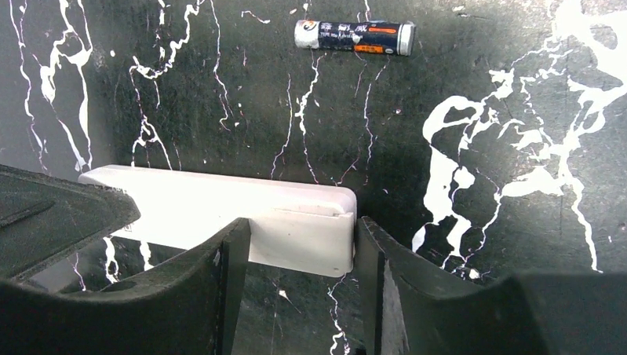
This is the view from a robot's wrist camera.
Question: Q: distance between the spot at x=22, y=203 and the spot at x=260, y=85? In inches, please.
Answer: 4

Question: What's the distance from my viewpoint to the spot at x=260, y=85? In inches, please.
Answer: 6

Question: Using depth, how far is the spot at x=107, y=110 from the spot at x=457, y=34? In inches, please.
Answer: 7

Question: How far from the spot at x=521, y=269 is the spot at x=426, y=101? In inches, please.
Answer: 3

Question: Which is the far one, the spot at x=457, y=34 or the spot at x=22, y=203?
Answer: spot at x=22, y=203

Question: How far into the scene is the spot at x=426, y=101, counting from the camera? In inches, please.
Answer: 5

Question: Looking at this photo, what's the depth of the spot at x=107, y=110? In inches, please.
Answer: 7

